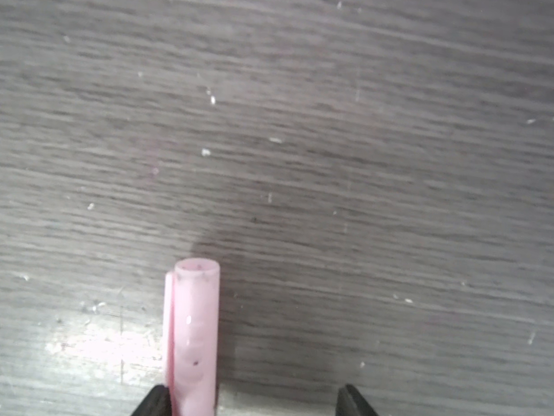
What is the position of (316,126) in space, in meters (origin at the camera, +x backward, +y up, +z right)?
(-0.093, 0.023, 0.011)

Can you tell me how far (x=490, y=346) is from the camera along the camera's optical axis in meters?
0.102

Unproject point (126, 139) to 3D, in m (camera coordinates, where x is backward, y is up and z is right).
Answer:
(-0.089, 0.019, -0.046)

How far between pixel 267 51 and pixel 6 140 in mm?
83

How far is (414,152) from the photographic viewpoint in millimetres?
95

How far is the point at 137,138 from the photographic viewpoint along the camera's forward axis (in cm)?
9.0

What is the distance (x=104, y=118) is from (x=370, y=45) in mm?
81

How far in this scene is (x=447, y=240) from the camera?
3.86 inches

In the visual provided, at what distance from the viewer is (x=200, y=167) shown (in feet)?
0.300

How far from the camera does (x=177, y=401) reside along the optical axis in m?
0.083

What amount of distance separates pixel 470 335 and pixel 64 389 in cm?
13.9

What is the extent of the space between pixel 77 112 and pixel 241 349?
0.284 feet

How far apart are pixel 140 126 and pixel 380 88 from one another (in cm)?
7.2

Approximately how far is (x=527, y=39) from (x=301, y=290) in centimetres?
9.5

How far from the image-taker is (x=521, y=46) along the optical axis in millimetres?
95

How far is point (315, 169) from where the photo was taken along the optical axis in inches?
3.70

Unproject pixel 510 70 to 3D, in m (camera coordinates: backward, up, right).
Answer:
(-0.095, 0.037, 0.067)

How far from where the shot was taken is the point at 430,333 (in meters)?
0.100
